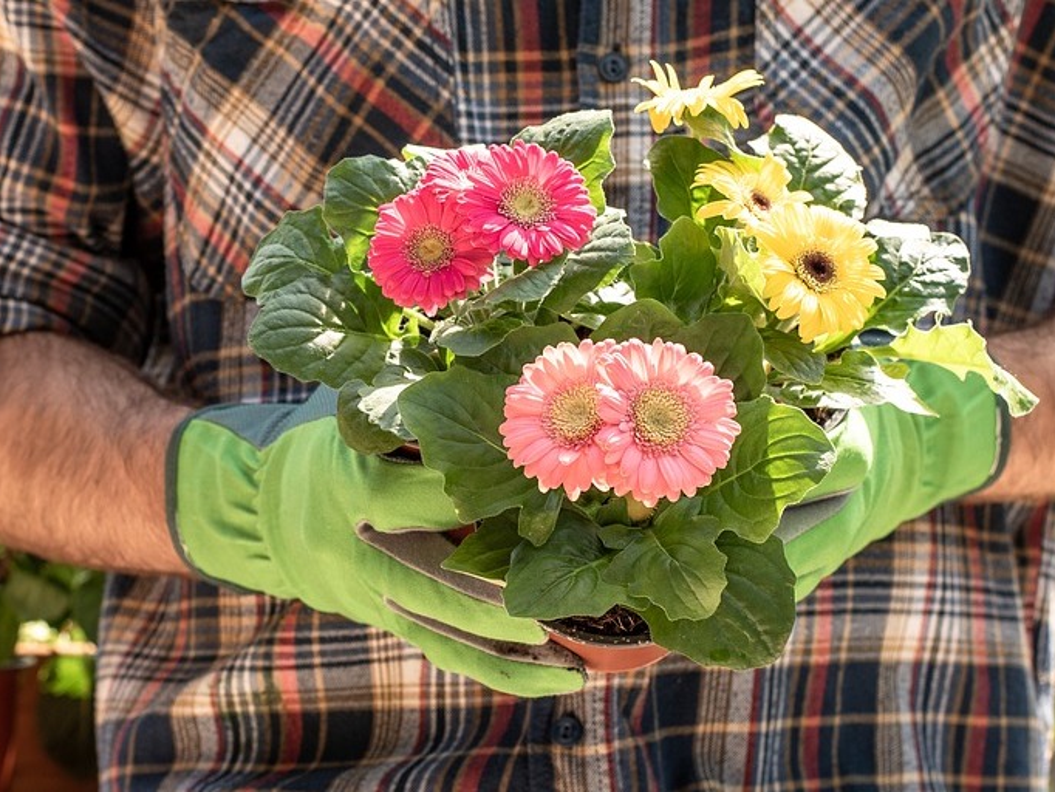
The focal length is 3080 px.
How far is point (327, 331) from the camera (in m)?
1.27
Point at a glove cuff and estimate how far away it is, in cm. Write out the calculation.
Location: (221, 497)
Endpoints: (209, 409), (232, 588)
Apparent size = sqrt((232 - 209)^2 + (588 - 409)^2) = 180 px
Physical size: about 8.8 cm
Depth = focal length * physical size / apparent size = 3080 * 8.8 / 180 = 150.6 cm
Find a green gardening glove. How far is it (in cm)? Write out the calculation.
Location: (347, 539)
Endpoints: (177, 432), (580, 686)
Apparent size = sqrt((580 - 177)^2 + (686 - 432)^2) = 476 px
Physical size: about 22.0 cm
Depth = focal length * physical size / apparent size = 3080 * 22.0 / 476 = 142.4 cm
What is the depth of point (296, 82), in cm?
157.2
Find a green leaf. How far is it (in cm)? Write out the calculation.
Location: (961, 359)
Endpoints: (901, 334), (1040, 401)
Apparent size = sqrt((1040 - 901)^2 + (401 - 334)^2) = 154 px
Physical size: about 6.5 cm
Depth = focal length * physical size / apparent size = 3080 * 6.5 / 154 = 130.0 cm
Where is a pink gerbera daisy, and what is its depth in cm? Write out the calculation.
Location: (664, 421)
Endpoints: (655, 341), (672, 500)
Apparent size = sqrt((672 - 655)^2 + (500 - 341)^2) = 160 px
Physical size: about 6.1 cm
Depth = focal length * physical size / apparent size = 3080 * 6.1 / 160 = 117.4 cm
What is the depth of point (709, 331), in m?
1.23
